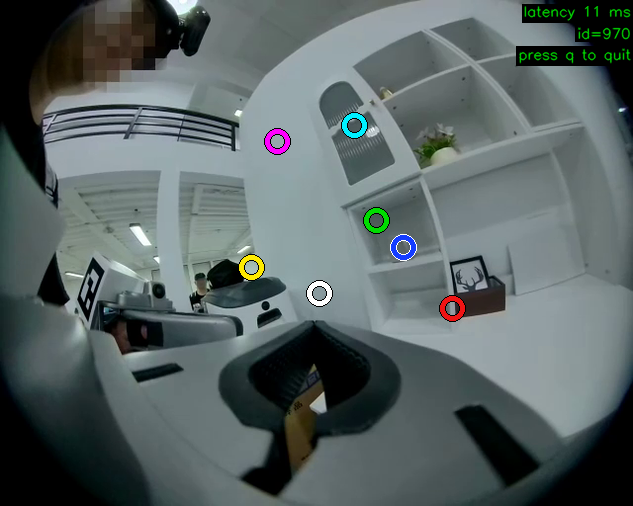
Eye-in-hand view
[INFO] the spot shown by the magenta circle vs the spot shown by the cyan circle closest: the spot shown by the cyan circle
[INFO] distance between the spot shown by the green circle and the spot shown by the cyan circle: 434 millimetres
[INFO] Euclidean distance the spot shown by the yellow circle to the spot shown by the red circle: 5091 millimetres
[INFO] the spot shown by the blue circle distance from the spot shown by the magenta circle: 1411 millimetres
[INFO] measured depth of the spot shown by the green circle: 704 millimetres
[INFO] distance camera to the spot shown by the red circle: 345 millimetres
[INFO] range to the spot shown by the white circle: 1025 millimetres
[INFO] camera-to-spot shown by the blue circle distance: 460 millimetres
